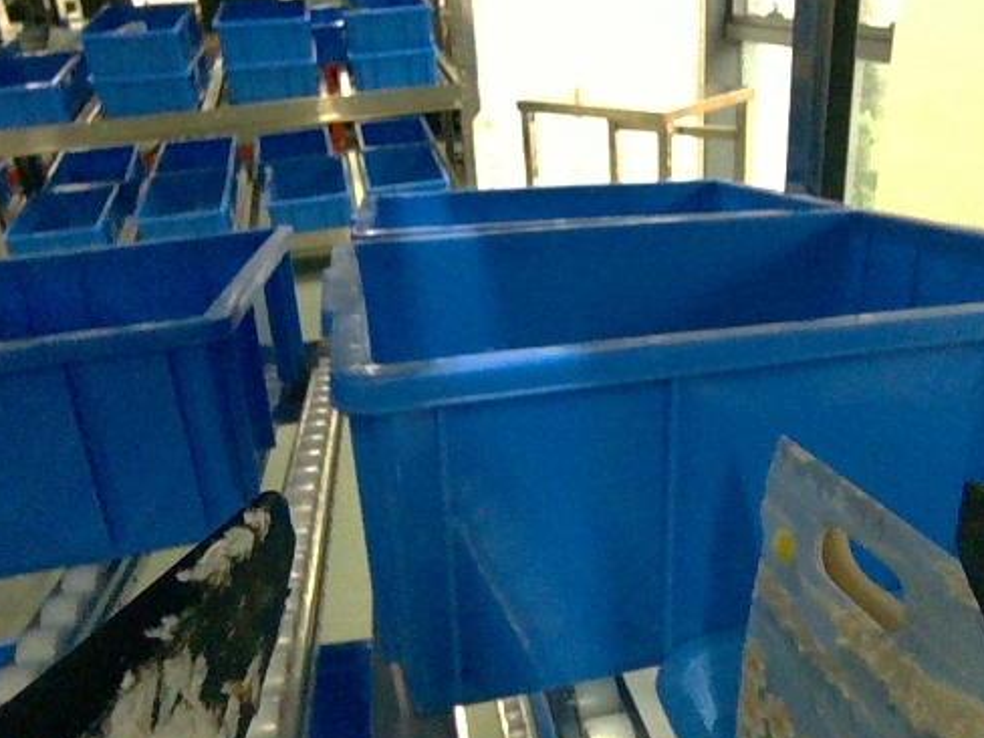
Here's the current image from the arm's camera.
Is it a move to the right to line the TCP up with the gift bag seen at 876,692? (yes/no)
yes
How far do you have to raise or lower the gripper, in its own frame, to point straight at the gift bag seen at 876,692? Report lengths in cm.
down by 14.9 cm
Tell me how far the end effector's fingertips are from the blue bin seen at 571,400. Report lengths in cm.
23.5 cm
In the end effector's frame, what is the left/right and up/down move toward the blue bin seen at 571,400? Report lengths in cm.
left by 0.5 cm and down by 12.4 cm
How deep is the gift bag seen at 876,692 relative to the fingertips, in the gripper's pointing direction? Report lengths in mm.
81 mm
